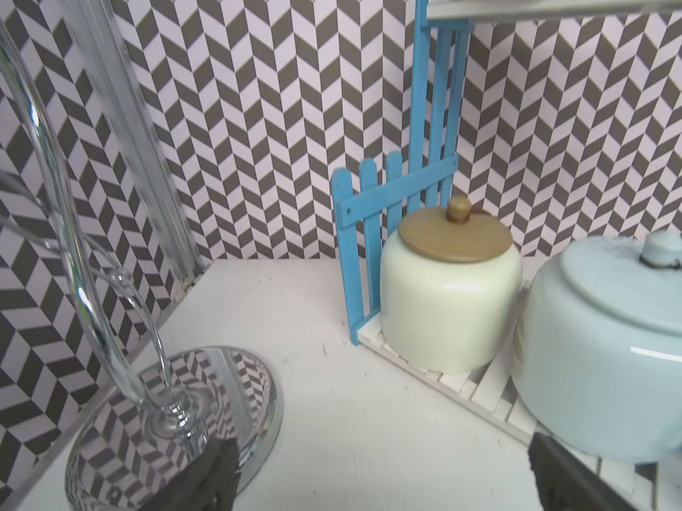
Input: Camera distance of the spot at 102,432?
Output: Relative to the camera, the spot at 102,432 sits at a depth of 25.3 centimetres.
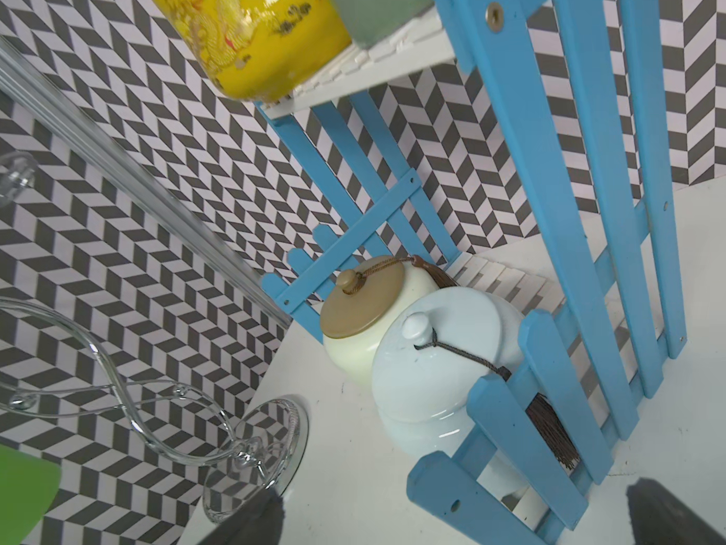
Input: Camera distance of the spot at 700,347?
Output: Relative to the camera, the spot at 700,347 sits at a depth of 23.4 centimetres.
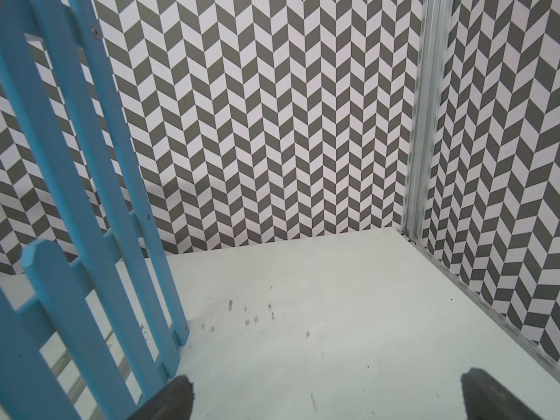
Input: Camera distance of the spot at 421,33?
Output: Relative to the camera, the spot at 421,33 sits at a depth of 44.5 centimetres.
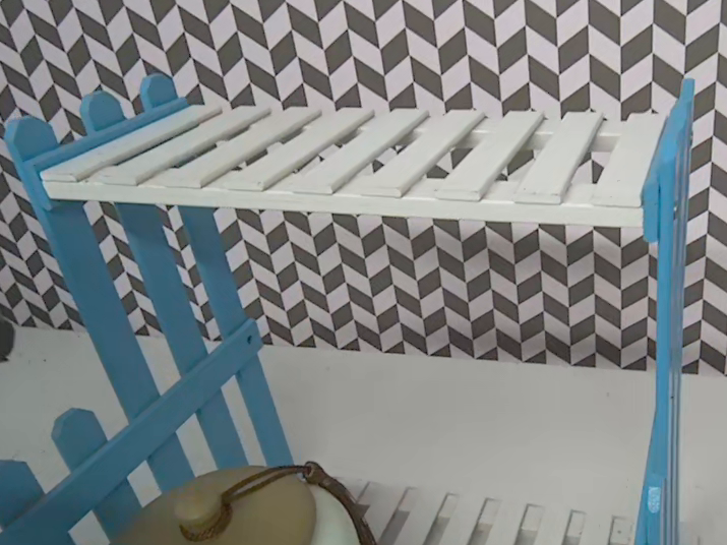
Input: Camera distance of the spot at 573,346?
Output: Relative to the camera, the spot at 573,346 sits at a depth of 61.5 centimetres.
